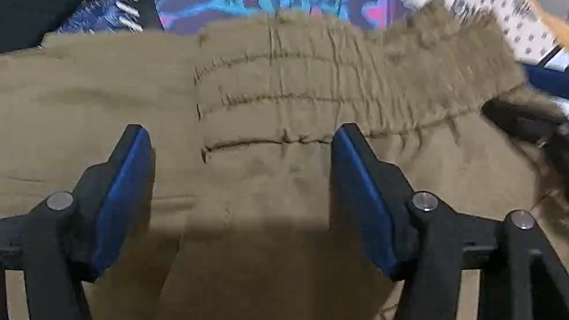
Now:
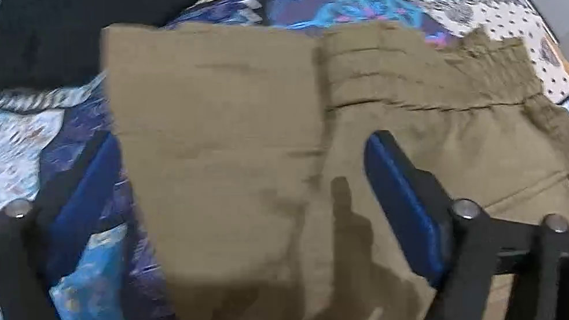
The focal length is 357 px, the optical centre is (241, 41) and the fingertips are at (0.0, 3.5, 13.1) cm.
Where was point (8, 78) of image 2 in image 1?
out of view
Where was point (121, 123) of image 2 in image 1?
out of view
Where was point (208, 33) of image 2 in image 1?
[65, 50]
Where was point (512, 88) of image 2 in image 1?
[479, 83]
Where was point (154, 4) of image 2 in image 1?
[51, 4]
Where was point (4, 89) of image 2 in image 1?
out of view
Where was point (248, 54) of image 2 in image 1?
[105, 73]
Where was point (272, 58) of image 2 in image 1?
[133, 76]
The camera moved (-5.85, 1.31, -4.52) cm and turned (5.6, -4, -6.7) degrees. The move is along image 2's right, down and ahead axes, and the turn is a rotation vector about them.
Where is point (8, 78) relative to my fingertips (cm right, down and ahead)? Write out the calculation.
In image 1: out of view, so can't triangulate
Estimated depth ≈ 27.4 cm
Right of the camera ≈ -21.3 cm
Down from the camera ≈ 3.4 cm
Offset = (right, down, depth) − fingertips = (-21.3, 3.4, 27.4) − (0.0, 3.5, 13.1) = (-21.3, -0.1, 14.3) cm
Between the fingers? no
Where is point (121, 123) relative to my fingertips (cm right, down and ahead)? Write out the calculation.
In image 1: out of view, so can't triangulate
Estimated depth ≈ 16.3 cm
Right of the camera ≈ -5.8 cm
Down from the camera ≈ 4.0 cm
Offset = (right, down, depth) − fingertips = (-5.8, 4.0, 16.3) − (0.0, 3.5, 13.1) = (-5.8, 0.5, 3.2) cm
Between the fingers? no
